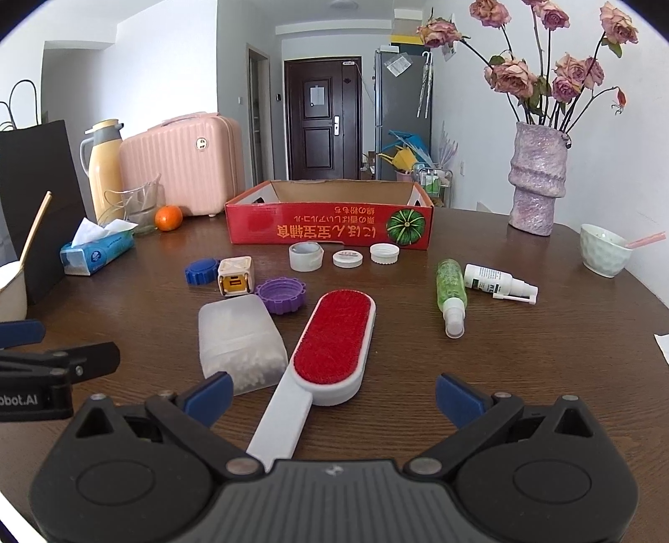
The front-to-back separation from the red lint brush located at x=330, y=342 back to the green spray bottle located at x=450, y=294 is 6.1 centimetres.
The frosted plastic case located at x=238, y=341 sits 22.1 centimetres from the camera.
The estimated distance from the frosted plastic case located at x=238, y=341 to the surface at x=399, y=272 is 24.9 centimetres.
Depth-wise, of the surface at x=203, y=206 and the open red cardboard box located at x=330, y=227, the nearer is the open red cardboard box located at x=330, y=227.
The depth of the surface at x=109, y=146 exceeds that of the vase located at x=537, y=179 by 8.3 centimetres.
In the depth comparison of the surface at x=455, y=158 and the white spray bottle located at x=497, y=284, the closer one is the white spray bottle located at x=497, y=284.
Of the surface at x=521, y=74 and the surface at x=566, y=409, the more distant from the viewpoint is the surface at x=521, y=74.
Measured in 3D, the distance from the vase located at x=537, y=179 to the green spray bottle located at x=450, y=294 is 43.4 centimetres.
